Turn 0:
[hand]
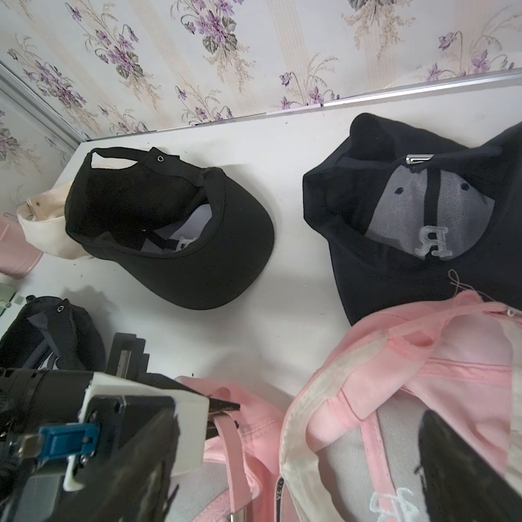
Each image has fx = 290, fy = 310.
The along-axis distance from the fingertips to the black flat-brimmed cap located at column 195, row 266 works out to 24.5 centimeters.
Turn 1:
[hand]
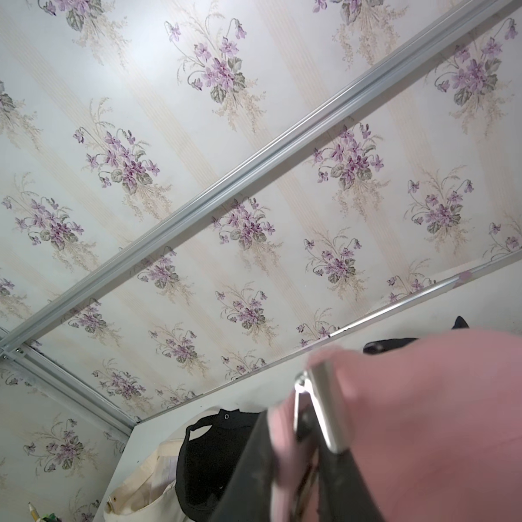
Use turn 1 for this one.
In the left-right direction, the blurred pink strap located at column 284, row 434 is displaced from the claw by 0.2 centimeters left.
